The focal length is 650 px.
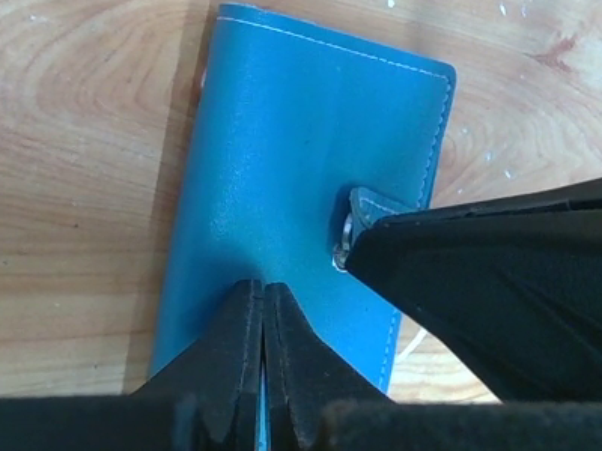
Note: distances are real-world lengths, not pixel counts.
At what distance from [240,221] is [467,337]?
0.055 m

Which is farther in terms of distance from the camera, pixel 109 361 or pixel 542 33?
pixel 542 33

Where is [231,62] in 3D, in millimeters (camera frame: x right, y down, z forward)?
(-15, -34, 135)

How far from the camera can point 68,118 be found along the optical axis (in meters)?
0.123

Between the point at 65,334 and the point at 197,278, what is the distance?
3.0 centimetres

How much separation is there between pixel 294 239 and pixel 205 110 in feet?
0.123

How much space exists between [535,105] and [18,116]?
0.169 m

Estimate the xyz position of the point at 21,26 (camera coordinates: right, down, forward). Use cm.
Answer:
(-5.0, -3.6, 11.3)

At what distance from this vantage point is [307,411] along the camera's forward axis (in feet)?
0.250

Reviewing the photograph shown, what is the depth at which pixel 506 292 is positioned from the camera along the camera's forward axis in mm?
131

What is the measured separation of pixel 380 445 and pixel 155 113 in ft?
0.368

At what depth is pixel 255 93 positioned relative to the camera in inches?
5.42

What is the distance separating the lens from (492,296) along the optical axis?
134 millimetres

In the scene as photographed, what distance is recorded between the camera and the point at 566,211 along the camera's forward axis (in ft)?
0.414

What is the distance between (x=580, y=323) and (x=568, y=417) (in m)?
0.098

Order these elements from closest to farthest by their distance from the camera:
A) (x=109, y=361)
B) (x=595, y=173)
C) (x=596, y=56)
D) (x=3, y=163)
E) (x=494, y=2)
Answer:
(x=3, y=163) → (x=109, y=361) → (x=494, y=2) → (x=596, y=56) → (x=595, y=173)

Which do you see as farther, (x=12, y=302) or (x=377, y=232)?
(x=377, y=232)

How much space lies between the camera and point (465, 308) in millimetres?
139

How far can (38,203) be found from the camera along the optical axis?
124mm

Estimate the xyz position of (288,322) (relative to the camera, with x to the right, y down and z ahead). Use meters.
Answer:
(-0.002, 0.017, 0.114)

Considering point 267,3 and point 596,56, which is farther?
point 596,56

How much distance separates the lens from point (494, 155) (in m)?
0.216

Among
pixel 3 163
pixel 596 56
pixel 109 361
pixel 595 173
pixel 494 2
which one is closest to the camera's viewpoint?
pixel 3 163
